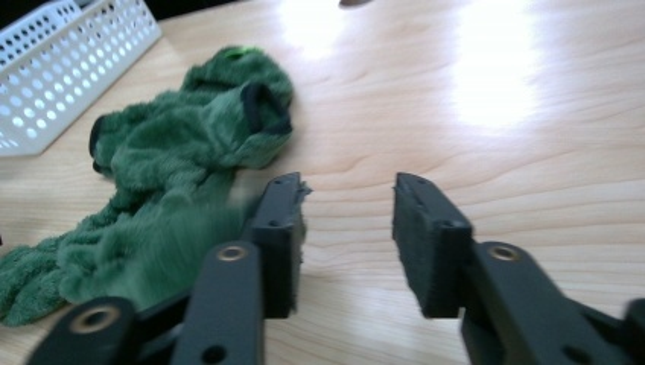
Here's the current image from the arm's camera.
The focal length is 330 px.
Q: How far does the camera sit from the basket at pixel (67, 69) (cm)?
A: 38.3
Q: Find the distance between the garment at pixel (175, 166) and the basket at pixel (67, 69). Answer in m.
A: 0.282
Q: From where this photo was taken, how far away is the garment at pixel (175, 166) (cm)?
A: 22.4
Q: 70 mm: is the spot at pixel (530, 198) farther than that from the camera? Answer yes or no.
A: yes
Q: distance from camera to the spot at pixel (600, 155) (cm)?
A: 16.4
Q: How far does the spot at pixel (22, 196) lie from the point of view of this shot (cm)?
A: 31.3
